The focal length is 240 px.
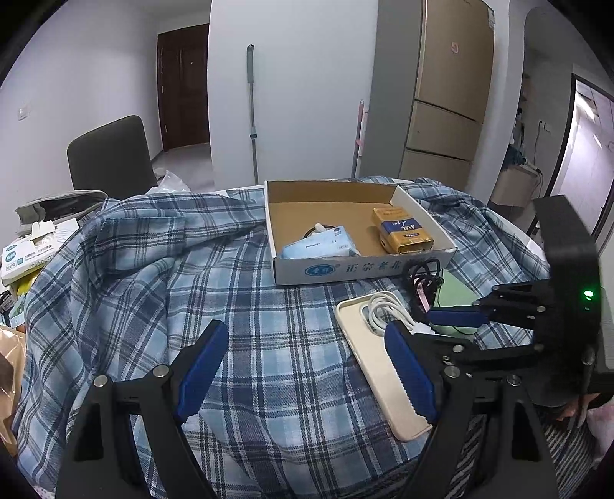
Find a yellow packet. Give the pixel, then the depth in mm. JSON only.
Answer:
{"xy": [403, 230], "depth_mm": 291}

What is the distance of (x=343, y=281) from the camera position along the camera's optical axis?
26.7cm

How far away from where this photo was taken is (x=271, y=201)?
37.5cm

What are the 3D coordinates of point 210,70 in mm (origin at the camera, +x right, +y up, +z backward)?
(-517, 1008, -877)

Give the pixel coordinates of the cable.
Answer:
[383,310]

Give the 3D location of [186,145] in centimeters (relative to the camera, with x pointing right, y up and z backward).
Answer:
(-201.2, 189.8, -324.8)

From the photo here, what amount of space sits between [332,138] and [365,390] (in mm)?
1436

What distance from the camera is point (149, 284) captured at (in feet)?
0.667

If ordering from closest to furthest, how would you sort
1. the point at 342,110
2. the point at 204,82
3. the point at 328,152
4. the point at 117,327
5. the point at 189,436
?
the point at 189,436, the point at 117,327, the point at 342,110, the point at 328,152, the point at 204,82

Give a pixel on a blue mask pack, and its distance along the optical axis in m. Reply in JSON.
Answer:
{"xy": [322, 246], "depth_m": 0.246}

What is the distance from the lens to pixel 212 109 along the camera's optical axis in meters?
1.034

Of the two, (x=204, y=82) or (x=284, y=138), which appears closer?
(x=284, y=138)

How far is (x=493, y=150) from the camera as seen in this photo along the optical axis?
43.36 inches

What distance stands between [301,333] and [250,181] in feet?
4.406

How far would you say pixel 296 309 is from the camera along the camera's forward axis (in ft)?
0.765

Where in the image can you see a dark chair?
[109, 157]

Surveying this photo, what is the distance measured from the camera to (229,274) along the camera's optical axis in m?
0.262

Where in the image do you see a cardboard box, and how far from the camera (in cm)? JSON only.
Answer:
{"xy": [403, 200], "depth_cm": 38.4}

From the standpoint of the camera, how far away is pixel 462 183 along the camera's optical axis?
1154 mm

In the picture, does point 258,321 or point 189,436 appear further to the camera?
point 258,321

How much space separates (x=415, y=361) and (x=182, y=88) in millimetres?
4164

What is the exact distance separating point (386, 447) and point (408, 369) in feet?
0.373
